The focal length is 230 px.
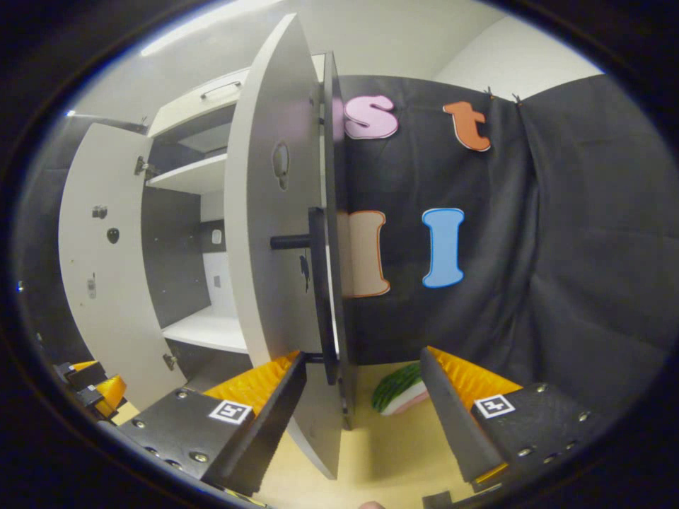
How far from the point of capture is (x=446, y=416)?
74 mm

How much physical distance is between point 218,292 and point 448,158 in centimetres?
94.2

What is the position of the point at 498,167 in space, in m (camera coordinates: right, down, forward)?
(0.550, -0.359, 0.595)

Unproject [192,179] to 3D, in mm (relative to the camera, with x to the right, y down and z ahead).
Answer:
(-406, -232, 487)

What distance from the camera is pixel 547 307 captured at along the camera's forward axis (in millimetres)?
521

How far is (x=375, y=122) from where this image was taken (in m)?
0.653

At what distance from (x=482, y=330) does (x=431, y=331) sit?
0.199 metres

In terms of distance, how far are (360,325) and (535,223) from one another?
76.3 centimetres

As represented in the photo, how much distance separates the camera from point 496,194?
0.611 metres

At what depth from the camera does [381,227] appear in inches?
27.18

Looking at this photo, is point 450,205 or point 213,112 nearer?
point 213,112

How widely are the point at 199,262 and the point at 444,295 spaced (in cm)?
85.6

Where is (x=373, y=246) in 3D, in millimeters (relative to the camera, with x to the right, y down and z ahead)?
(107, -29, 702)

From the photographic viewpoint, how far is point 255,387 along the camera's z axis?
0.302ft

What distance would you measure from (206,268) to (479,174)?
1018mm

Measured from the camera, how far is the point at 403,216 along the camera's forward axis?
67.4 centimetres

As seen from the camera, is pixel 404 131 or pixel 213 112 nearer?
pixel 213 112

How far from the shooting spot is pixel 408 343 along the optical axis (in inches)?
28.10

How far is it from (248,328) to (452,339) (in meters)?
0.779

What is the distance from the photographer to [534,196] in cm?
56.0
